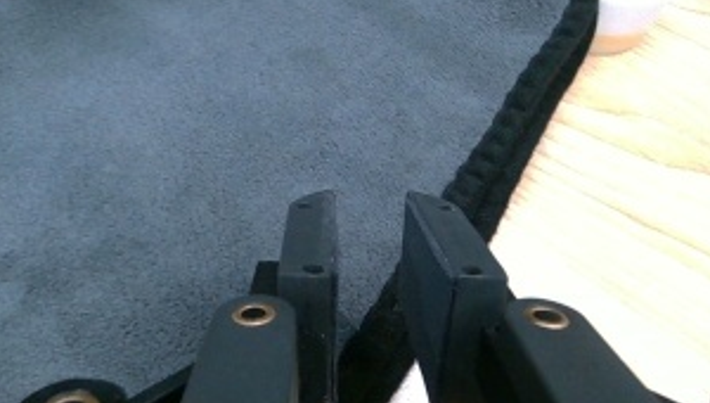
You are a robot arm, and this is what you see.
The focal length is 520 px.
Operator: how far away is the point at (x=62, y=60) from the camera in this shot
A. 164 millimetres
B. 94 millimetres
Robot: A
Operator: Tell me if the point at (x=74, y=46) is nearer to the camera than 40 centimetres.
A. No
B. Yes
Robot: B
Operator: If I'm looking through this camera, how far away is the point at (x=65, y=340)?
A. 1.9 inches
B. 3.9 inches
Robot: B
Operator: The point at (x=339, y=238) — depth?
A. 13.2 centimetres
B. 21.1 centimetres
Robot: A
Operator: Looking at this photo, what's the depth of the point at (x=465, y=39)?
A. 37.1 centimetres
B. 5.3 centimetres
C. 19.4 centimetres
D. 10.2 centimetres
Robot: C
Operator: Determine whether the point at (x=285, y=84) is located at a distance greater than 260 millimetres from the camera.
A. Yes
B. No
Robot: B
